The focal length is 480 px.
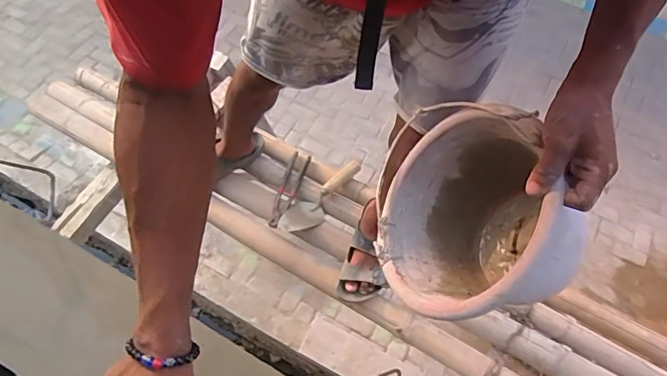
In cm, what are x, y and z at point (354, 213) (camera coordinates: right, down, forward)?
(5.2, 6.4, 119.5)

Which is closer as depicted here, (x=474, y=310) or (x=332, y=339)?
(x=474, y=310)

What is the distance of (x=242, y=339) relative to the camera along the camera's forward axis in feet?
8.125

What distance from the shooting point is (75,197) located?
48.67 inches

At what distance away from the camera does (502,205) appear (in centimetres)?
67.3

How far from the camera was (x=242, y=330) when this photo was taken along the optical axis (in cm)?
247.4

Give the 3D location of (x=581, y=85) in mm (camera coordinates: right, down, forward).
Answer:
(224, -92, 430)

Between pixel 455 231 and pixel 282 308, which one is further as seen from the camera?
pixel 282 308

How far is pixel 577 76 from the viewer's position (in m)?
0.437

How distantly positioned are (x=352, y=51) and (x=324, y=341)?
73.88 inches

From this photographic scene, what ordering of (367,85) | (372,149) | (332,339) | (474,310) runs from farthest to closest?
(372,149) → (332,339) → (367,85) → (474,310)

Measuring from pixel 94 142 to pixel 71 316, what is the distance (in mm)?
874

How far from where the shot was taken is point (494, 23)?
0.569 m

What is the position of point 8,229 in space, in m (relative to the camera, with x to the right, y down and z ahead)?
(-0.422, 0.054, 0.620)

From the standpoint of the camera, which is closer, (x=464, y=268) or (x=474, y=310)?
(x=474, y=310)

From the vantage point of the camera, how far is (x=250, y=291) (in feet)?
7.937

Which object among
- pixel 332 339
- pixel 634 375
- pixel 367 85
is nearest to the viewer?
pixel 367 85

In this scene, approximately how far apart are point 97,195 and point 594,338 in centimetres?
123.5

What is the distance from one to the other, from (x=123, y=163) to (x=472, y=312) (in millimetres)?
358

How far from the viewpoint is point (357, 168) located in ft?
3.988

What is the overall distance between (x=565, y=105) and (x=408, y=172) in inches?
9.76

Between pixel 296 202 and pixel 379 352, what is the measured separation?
4.785ft

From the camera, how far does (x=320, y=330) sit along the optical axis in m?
2.352
